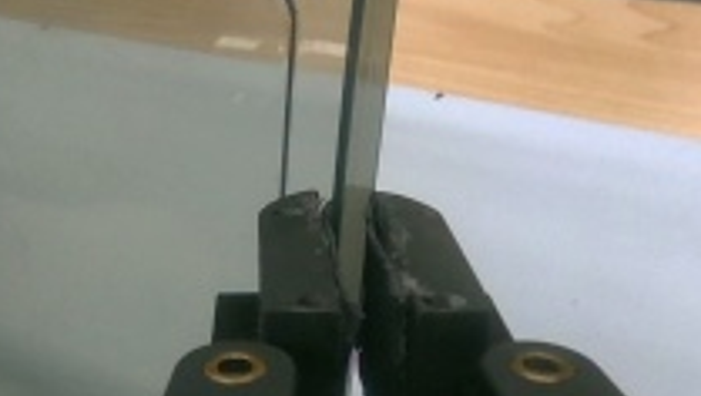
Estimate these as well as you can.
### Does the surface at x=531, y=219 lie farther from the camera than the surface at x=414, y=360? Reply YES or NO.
YES

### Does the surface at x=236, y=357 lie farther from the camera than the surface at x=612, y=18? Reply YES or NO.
NO

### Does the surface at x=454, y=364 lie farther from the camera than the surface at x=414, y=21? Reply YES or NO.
NO

